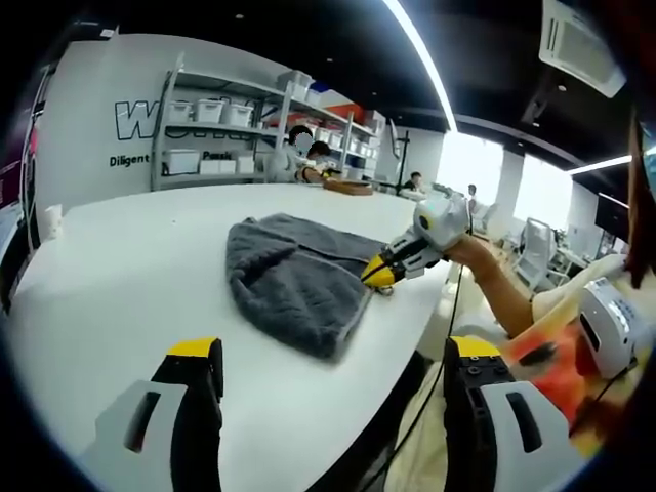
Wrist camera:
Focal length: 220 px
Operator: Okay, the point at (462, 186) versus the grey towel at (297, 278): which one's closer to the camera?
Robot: Closer: the grey towel at (297, 278)
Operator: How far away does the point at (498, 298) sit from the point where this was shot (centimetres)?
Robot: That's 32 cm.
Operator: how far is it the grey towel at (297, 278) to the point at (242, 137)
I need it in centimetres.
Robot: roughly 304 cm
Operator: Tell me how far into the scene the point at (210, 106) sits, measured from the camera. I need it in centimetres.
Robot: Its depth is about 159 cm.
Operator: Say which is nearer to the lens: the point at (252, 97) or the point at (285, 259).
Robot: It's the point at (285, 259).
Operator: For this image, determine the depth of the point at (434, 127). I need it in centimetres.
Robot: It's 479 cm away.
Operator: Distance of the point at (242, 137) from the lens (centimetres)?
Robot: Its depth is about 262 cm.
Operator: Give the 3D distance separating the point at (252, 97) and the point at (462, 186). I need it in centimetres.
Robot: Roughly 513 cm in a straight line.
